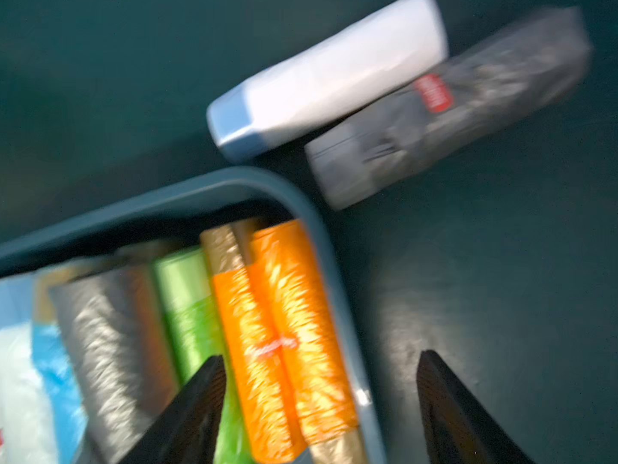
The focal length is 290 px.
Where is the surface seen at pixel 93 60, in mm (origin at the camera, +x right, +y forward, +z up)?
(-202, 259, 150)

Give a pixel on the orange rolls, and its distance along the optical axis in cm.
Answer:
[285, 338], 18.6 cm

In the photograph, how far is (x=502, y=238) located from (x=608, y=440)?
0.131 metres

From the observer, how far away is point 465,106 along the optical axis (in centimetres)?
15.3

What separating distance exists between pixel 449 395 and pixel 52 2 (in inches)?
16.67

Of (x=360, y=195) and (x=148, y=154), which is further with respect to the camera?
(x=148, y=154)

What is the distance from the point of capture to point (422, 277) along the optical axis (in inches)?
8.05

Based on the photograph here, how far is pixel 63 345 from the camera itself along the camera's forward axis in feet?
0.534

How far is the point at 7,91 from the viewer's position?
0.945 feet

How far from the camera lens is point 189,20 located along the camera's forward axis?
0.233 metres

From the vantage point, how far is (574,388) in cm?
19.0

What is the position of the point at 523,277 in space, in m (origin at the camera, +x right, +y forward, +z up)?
(0.140, 0.191, -0.027)

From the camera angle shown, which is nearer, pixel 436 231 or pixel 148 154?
pixel 436 231

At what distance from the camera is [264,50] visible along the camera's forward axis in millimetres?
220

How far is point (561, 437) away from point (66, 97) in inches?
18.58

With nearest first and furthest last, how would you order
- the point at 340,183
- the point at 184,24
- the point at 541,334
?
the point at 340,183
the point at 541,334
the point at 184,24

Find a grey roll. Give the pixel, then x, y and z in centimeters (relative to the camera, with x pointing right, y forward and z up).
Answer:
(449, 106), at (7.7, 15.5, 6.4)

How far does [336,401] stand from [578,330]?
0.158 meters

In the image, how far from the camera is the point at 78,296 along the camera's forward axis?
15.8cm
